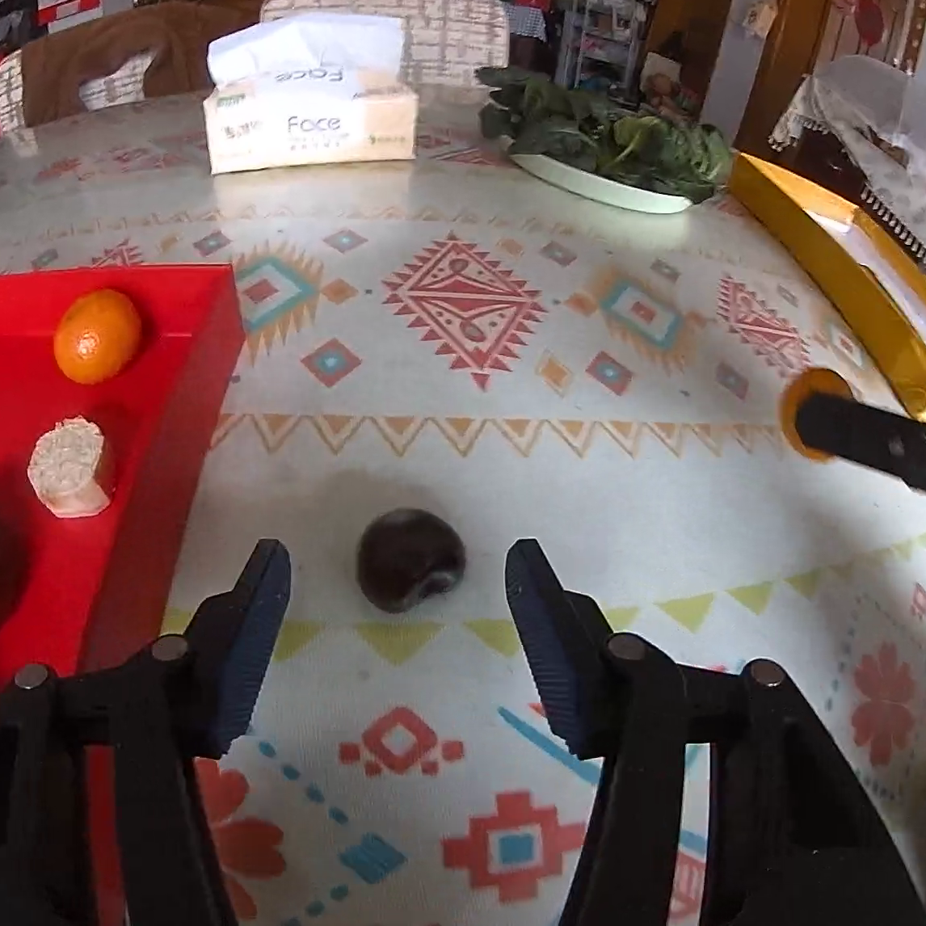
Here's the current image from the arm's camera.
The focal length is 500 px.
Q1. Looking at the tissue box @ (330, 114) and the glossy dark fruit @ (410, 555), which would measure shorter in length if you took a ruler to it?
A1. glossy dark fruit

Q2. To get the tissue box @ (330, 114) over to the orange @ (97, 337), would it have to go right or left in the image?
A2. left

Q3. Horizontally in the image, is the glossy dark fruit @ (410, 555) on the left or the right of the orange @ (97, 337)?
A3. right

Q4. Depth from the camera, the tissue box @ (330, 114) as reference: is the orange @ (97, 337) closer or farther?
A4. closer

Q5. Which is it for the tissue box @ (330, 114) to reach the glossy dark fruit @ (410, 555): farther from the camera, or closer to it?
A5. closer

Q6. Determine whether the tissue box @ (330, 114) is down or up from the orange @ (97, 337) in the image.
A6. up

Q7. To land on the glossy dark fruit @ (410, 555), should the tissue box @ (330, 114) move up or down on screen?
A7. down

